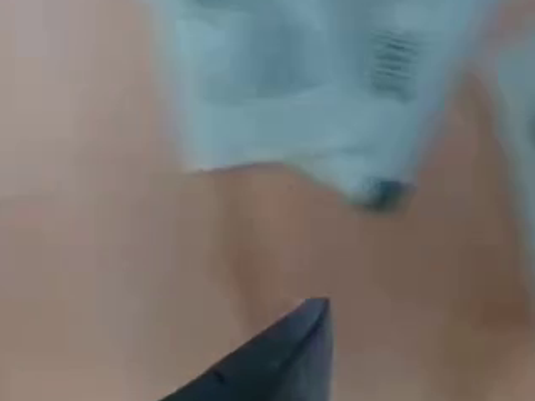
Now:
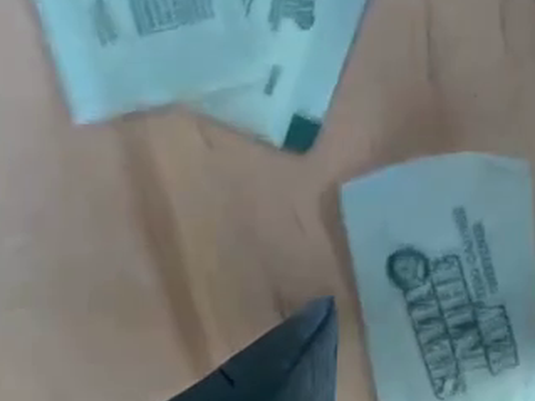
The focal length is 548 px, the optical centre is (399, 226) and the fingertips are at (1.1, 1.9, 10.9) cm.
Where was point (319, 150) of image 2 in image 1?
[403, 212]
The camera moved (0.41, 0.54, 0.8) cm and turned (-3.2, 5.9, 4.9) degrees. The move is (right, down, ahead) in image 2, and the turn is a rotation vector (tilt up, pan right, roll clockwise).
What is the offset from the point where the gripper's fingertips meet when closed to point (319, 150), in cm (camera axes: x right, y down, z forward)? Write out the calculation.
Same point in image 1: (403, 212)
Lens distortion: small
Corrected for the turn = (403, 212) rotated by (3.2, -5.9, -4.9) degrees = (344, 183)
Disparity in y = 183 - 150 = 33 px
Pixels from centre = 183 - 226 = -43 px
Depth = (focal length * move down - pixels from centre * move ahead) / disparity = (548 * 0.54 - (-43) * 0.8) / 33 = (295.92 - (-34.4)) / 33 = 330.32 / 33 = 10.0 cm
Right of the camera = (x - centre x) * depth / focal length = (319 - 399) * 10.0 / 548 = -1.5 cm
Down from the camera = (y - centre y) * depth / focal length = (150 - 226) * 10.0 / 548 = -1.4 cm
Offset = (right, down, depth) - fingertips = (-1.5, -1.4, 10.0) - (1.1, 1.9, 10.9) = (-2.6, -3.3, -0.9) cm
If I closed now, would that point be between the fingertips? no
